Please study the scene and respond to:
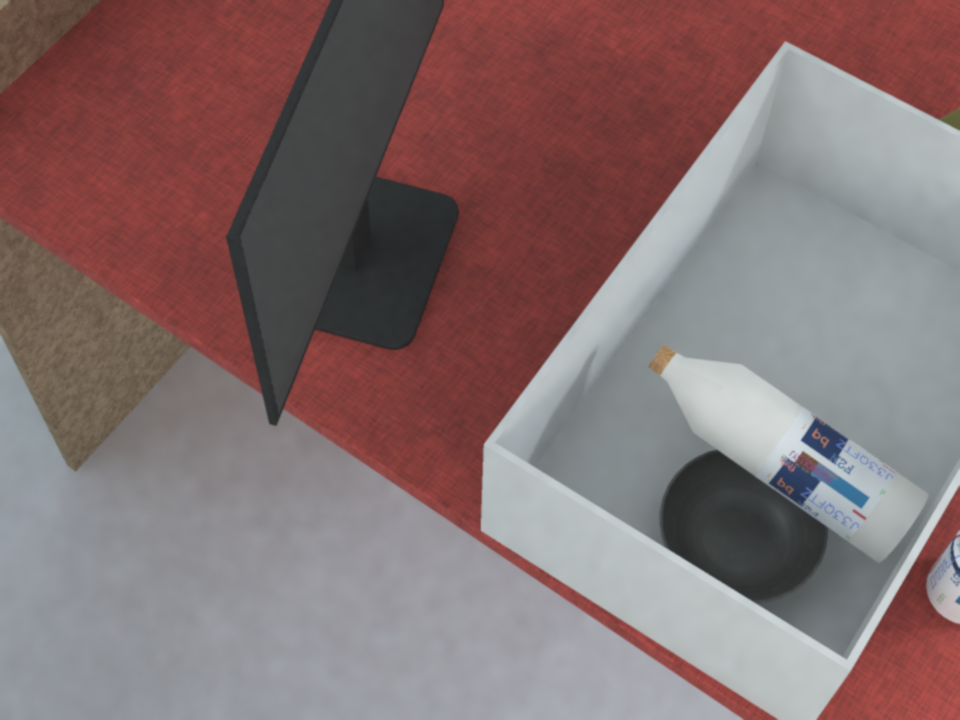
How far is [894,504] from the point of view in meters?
1.646

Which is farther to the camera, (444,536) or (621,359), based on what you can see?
(444,536)

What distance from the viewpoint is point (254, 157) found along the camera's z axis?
6.546 feet

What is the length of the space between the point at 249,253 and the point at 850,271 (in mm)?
817

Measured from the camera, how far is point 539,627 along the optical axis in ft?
8.734

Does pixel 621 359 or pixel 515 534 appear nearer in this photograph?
pixel 515 534

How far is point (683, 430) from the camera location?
1825 millimetres

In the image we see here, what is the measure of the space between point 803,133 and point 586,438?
1.463 ft

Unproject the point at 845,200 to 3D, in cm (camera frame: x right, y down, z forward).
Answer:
(43.9, -19.1, 195.3)

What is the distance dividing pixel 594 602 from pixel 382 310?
422mm

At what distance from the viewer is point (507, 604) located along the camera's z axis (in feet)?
8.792

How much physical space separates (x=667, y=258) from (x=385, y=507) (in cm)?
105.9

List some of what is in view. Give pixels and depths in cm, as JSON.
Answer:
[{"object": "monitor", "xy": [331, 205], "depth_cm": 166.2}]

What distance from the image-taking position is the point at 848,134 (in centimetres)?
185.7

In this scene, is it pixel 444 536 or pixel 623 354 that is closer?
pixel 623 354

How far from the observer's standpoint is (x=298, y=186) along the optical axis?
1.518 m

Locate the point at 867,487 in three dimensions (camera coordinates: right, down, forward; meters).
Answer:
(0.393, 0.129, 1.651)

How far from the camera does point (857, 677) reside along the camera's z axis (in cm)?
169.6
